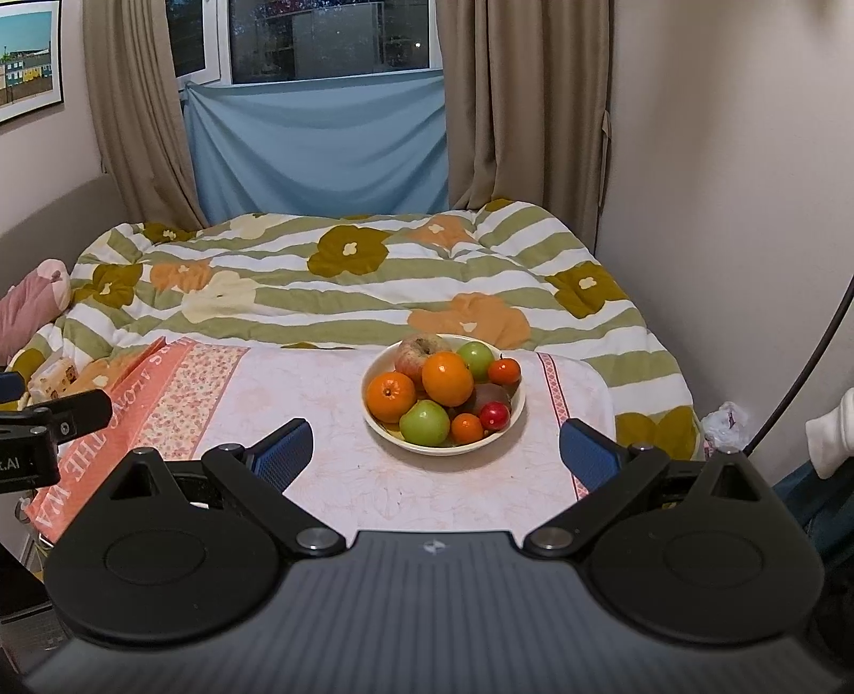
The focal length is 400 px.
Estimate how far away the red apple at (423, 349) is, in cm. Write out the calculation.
Real size ≈ 6.4 cm
Edge pixels: (403, 374), (436, 335)
Size in pixels = sqrt((436 - 403)^2 + (374 - 335)^2) = 51 px
Distance = focal length * real size / size in pixels = 400 * 6.4 / 51 = 50.2 cm
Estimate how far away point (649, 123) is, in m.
1.027
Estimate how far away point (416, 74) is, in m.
1.353
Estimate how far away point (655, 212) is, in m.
1.092
